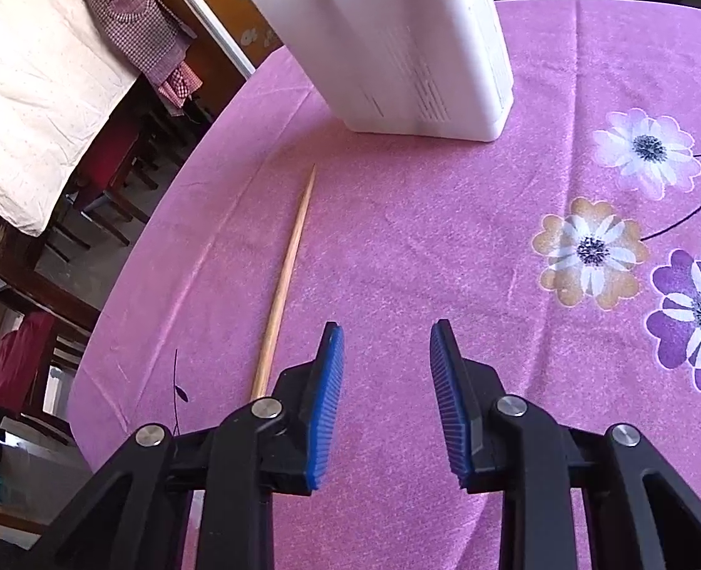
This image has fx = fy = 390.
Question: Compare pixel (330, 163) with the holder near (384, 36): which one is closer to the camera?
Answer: the holder near (384, 36)

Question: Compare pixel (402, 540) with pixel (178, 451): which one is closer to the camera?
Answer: pixel (178, 451)

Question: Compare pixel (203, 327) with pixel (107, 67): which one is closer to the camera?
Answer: pixel (203, 327)

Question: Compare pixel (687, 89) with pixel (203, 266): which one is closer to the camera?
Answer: pixel (687, 89)

